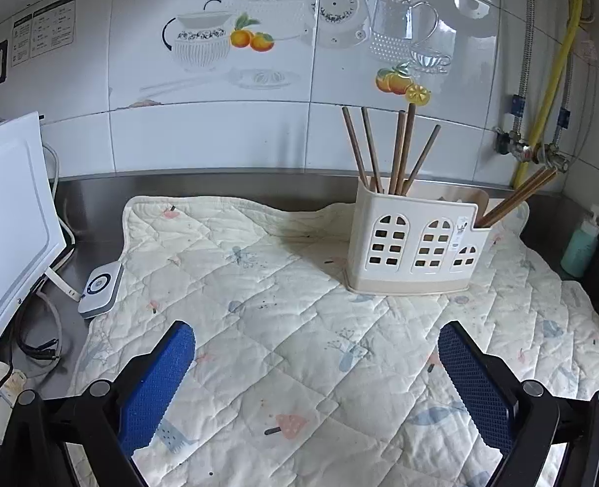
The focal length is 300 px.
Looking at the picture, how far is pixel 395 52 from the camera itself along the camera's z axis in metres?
0.390

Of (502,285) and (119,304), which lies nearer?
(119,304)

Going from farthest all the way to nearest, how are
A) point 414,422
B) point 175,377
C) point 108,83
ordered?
point 108,83 → point 414,422 → point 175,377

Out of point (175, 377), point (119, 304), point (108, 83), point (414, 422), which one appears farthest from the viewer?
point (108, 83)

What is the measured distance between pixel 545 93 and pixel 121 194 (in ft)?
2.786

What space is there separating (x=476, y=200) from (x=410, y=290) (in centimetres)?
16.7

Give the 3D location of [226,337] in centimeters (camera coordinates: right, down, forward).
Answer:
(-8.2, 10.4, 32.0)

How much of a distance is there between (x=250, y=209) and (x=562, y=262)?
661 millimetres

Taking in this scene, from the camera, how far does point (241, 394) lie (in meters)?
0.259

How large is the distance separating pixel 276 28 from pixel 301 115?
5.66 inches

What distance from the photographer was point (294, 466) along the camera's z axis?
20.1 cm

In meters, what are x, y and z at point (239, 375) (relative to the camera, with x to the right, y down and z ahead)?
(-0.060, 0.131, 0.278)

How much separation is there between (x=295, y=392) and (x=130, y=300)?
9.53 inches

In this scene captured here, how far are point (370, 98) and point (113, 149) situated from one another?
1.427 ft

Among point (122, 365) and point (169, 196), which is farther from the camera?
point (169, 196)

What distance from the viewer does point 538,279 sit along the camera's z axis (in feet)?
1.400

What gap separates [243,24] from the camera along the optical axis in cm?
35.3

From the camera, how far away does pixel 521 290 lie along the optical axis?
1.322ft

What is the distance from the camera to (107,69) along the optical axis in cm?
35.4

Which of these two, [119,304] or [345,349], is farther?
[119,304]

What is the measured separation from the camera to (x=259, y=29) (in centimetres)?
36.0

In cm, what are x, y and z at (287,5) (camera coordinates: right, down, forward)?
(-2.3, -34.6, 34.2)

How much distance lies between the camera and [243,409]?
24.4cm
